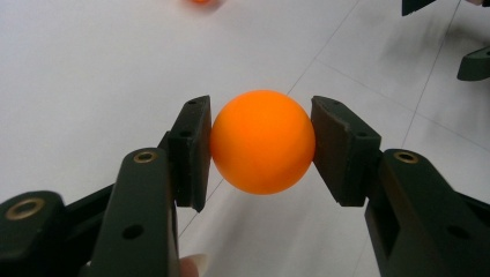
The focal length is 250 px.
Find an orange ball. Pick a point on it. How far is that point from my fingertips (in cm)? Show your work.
Where the fingertips would meet: at (255, 127), depth ~ 10.8 cm
Orange ball: at (262, 134), depth ~ 8.5 cm
Ahead = object depth - fingertip depth = 8.5 - 10.8 = -2.3 cm
Right of the fingertips ~ 0.1 cm
Down from the fingertips ~ 0.3 cm
Straight-line distance = sqrt(ahead**2 + right**2 + down**2) = sqrt((-2.3)**2 + 0.1**2 + 0.3**2) = 2.3 cm
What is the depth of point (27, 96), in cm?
17.7
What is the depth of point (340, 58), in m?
0.224
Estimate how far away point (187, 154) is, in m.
0.079
